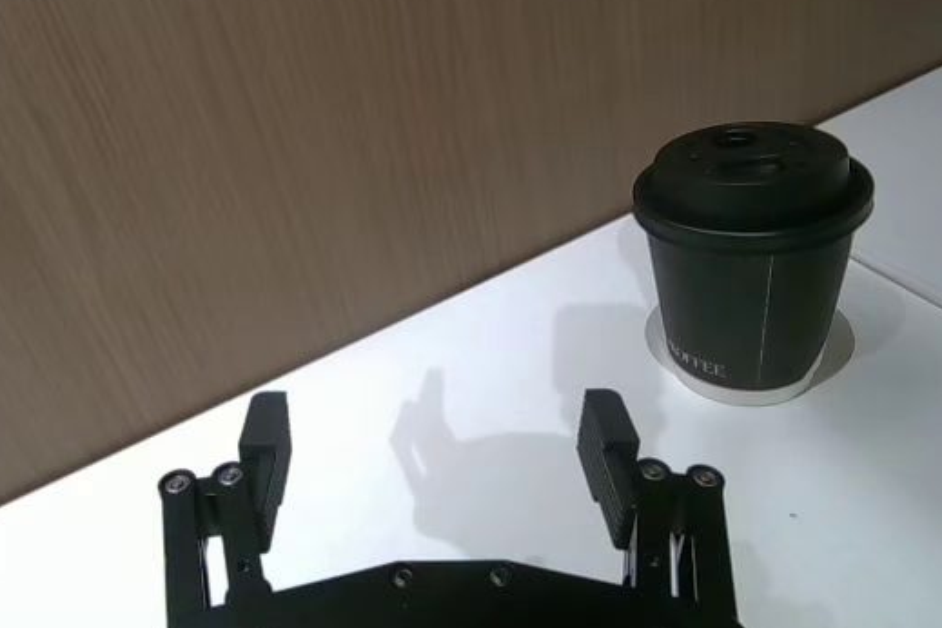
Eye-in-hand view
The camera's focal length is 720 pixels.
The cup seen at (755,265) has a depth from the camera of 26.4 cm.
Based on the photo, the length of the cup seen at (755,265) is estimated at 11.4 cm.
